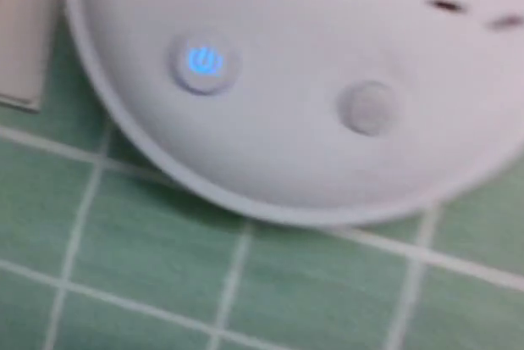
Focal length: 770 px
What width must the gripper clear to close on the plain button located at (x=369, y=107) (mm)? Around 14 millimetres
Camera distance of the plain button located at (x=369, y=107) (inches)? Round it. Around 7 inches
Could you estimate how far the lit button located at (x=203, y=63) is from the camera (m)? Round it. Around 0.19 metres
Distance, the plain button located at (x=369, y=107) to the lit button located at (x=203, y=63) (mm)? Around 43 millimetres
